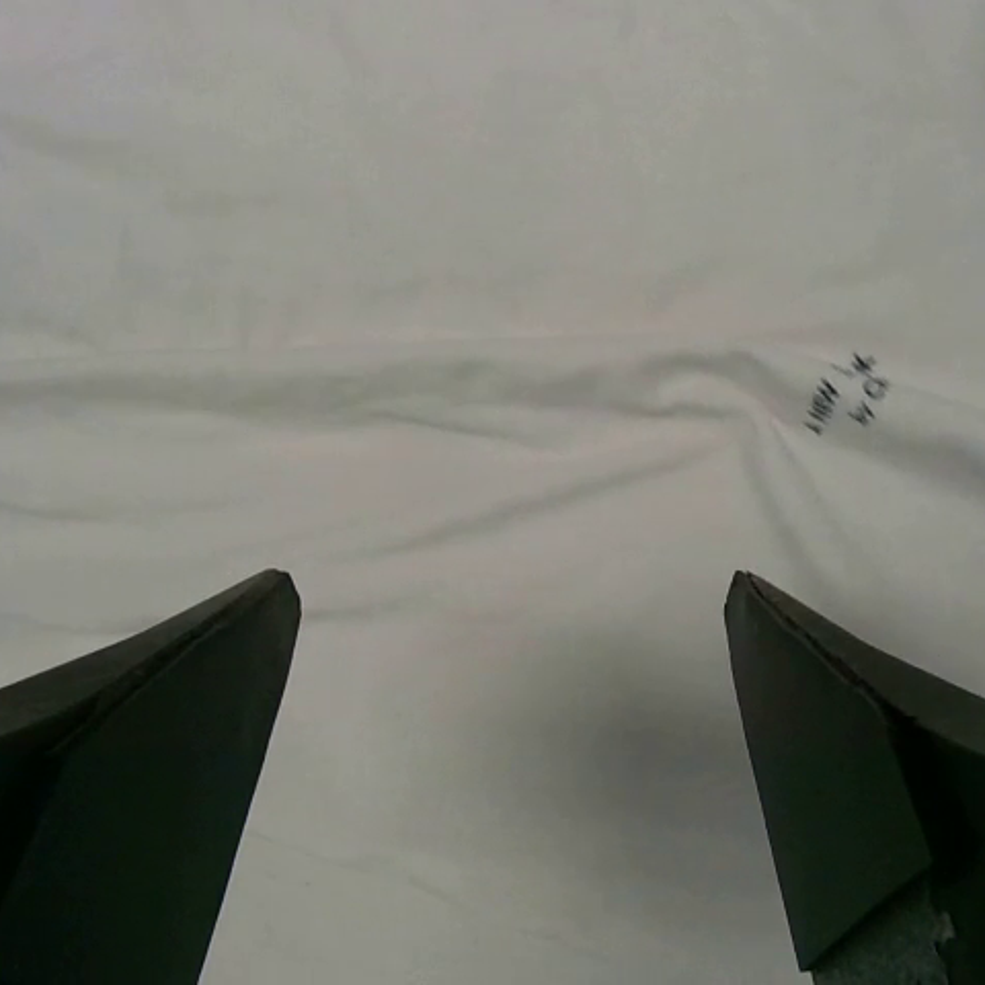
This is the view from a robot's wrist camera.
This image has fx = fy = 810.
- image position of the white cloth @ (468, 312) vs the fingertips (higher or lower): higher
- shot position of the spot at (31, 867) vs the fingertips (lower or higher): lower
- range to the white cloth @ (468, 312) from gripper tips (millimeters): 145
